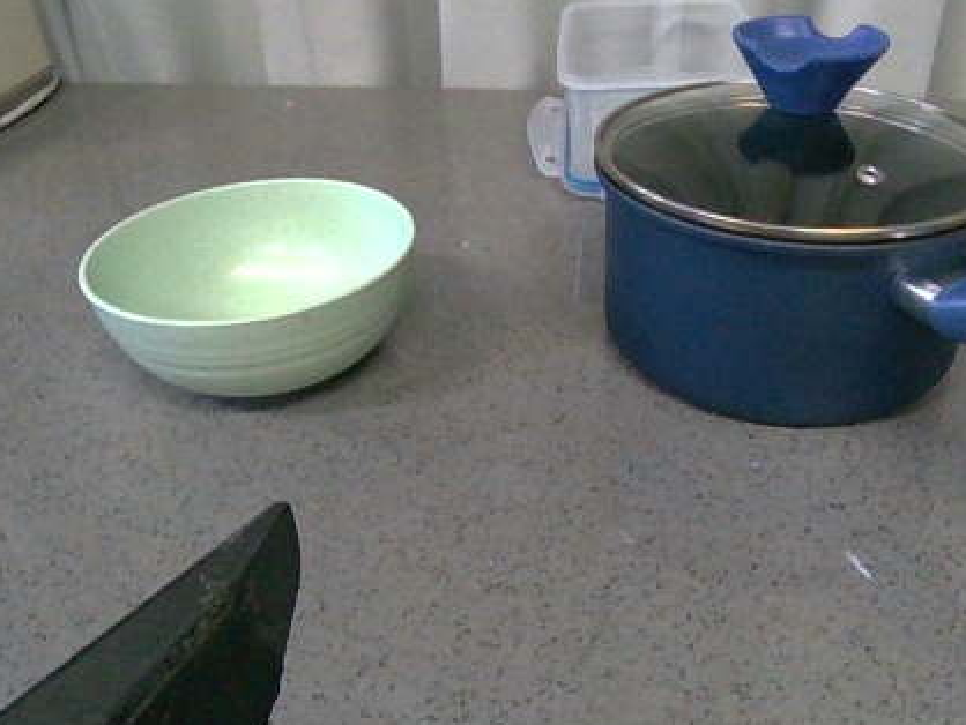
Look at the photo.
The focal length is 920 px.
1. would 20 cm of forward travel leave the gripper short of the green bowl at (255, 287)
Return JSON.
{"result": true}
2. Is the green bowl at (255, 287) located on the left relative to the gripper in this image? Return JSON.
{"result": true}
